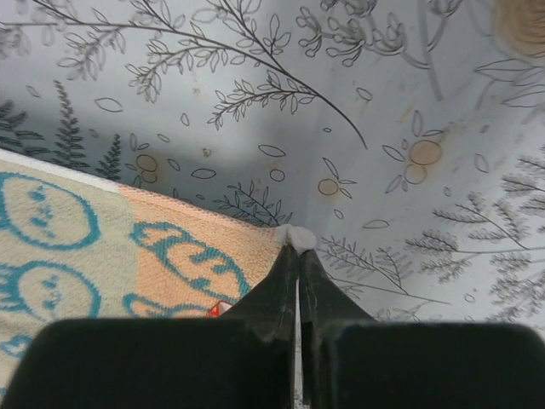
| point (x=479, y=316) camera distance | 7.4 in |
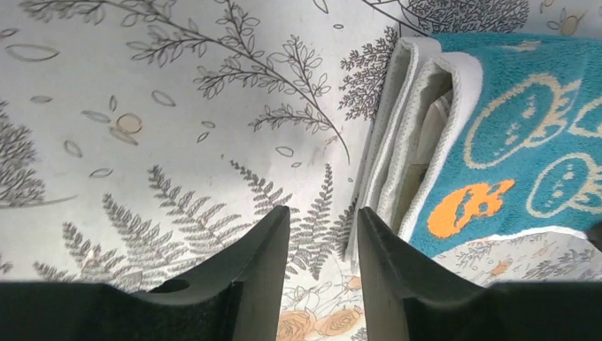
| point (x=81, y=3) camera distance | 4.3 in |
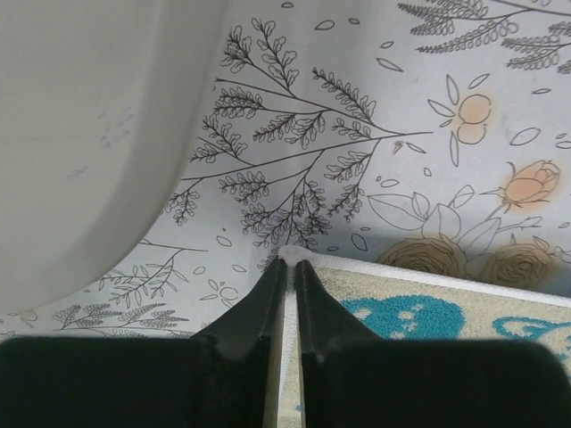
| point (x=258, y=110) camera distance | 5.3 in |
